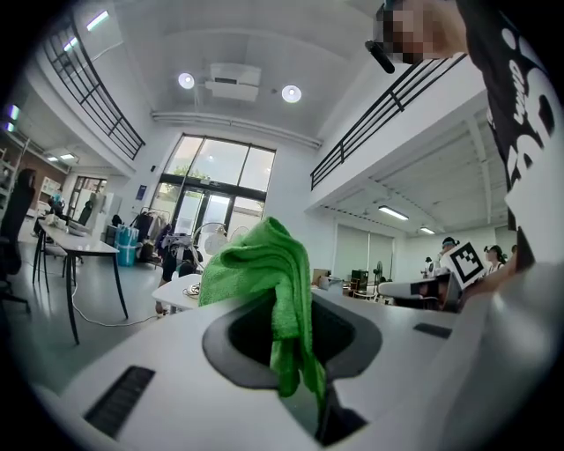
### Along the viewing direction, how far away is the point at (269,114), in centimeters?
373.5 cm

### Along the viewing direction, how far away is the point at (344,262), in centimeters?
423.0 cm

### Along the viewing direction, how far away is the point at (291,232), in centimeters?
385.3 cm

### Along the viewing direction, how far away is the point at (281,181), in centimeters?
409.8 cm

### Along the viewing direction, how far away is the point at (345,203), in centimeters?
363.6 cm

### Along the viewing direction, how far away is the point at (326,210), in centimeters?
426.0 cm

